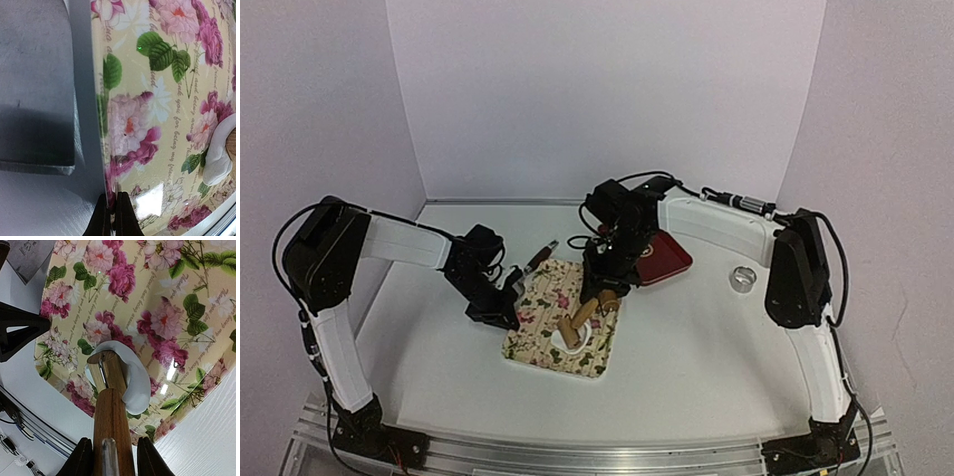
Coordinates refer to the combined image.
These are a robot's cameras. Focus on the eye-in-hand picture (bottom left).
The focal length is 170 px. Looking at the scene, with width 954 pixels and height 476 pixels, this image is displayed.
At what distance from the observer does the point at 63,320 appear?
0.614 ft

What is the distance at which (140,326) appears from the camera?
5.94 inches

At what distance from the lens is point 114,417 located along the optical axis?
0.110 meters

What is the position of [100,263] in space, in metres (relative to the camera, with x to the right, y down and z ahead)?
(-0.016, -0.088, 0.140)

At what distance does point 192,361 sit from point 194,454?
14.4cm

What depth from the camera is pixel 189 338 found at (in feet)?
0.446

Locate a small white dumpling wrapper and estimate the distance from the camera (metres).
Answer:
(134, 375), 0.151 metres

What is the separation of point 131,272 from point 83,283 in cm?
5.2

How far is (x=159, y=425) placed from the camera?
19.2cm

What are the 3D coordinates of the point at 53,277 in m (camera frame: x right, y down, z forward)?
(-0.073, -0.090, 0.168)

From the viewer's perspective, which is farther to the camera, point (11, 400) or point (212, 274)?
point (11, 400)

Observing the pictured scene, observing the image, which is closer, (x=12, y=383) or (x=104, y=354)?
(x=104, y=354)

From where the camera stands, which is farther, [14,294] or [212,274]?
[14,294]

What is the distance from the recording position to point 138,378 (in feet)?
0.496

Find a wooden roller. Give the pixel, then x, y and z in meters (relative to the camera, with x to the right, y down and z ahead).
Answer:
[109,369], at (-0.008, 0.010, 0.149)

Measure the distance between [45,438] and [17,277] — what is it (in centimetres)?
35.7

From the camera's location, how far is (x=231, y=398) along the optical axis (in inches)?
5.52

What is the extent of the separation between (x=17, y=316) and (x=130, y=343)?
13.5 centimetres

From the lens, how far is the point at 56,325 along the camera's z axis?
196mm
